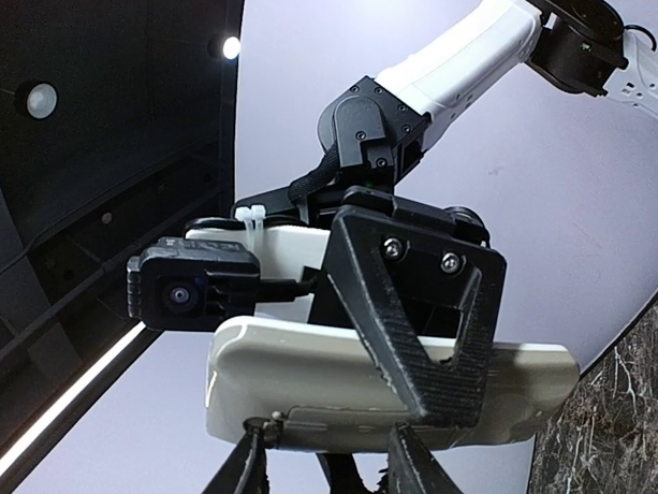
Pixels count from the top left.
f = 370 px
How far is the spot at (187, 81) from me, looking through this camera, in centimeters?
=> The spot at (187, 81) appears at a camera distance of 255.5 centimeters.
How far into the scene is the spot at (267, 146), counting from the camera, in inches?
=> In camera coordinates, the spot at (267, 146) has a depth of 30.8 inches.
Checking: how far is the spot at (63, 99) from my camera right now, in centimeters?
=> Looking through the camera, the spot at (63, 99) is about 184.8 centimeters away.
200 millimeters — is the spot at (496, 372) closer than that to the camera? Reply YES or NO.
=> YES.
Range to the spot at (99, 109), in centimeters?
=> The spot at (99, 109) is at a depth of 212.7 centimeters.
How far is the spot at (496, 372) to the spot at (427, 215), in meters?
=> A straight line from the spot at (496, 372) to the spot at (427, 215) would be 0.065 meters long.
